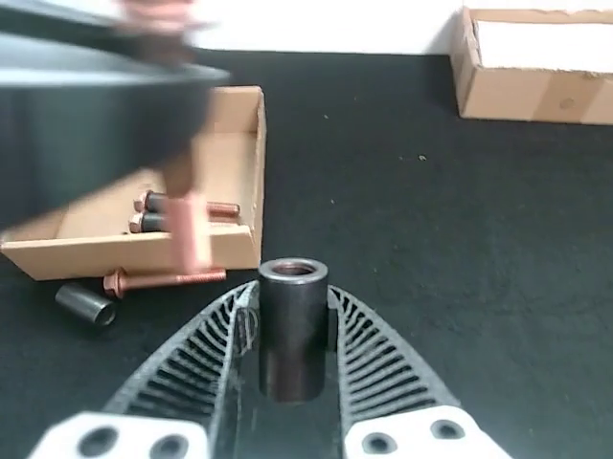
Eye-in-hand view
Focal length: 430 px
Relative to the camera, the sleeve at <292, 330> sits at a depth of 4.8 in.
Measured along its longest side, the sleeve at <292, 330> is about 1.7 in.
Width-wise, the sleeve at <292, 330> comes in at 0.8 in.
